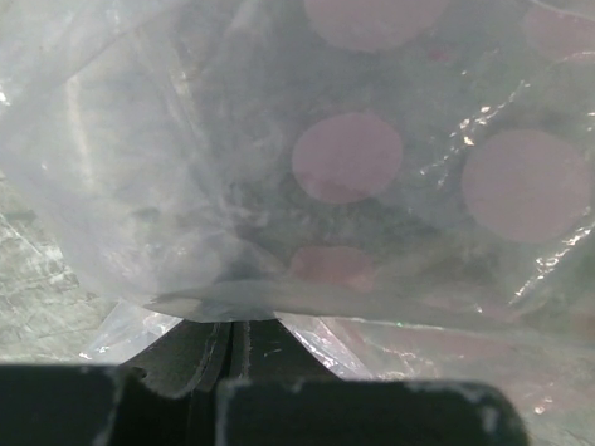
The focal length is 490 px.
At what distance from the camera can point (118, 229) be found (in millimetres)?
142

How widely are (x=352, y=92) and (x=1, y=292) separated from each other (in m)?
0.133

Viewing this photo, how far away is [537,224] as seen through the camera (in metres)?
0.135

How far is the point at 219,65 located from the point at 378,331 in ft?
0.328

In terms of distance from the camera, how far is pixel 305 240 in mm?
142

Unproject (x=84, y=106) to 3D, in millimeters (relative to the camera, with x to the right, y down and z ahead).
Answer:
(-52, -28, 116)

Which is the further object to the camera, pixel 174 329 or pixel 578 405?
pixel 578 405

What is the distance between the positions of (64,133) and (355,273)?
3.52 inches

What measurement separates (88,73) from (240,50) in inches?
1.41

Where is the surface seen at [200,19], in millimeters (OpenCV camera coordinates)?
(-21, -43, 103)

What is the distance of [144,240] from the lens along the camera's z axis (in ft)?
0.475

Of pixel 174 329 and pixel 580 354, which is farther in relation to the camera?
pixel 580 354

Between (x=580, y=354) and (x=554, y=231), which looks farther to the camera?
(x=580, y=354)

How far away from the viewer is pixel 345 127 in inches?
4.68

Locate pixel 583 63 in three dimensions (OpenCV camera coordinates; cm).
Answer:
(6.0, -3.3, 10.7)

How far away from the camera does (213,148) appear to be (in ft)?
0.407

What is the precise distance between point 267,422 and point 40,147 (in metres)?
0.116

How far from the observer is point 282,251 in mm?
145

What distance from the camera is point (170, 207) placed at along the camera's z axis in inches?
5.36

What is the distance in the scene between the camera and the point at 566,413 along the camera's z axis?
0.608 ft

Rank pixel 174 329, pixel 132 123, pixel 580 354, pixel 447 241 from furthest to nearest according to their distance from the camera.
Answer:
pixel 580 354
pixel 447 241
pixel 132 123
pixel 174 329

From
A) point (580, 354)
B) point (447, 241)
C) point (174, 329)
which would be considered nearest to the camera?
point (174, 329)

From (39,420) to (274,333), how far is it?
6.8 centimetres
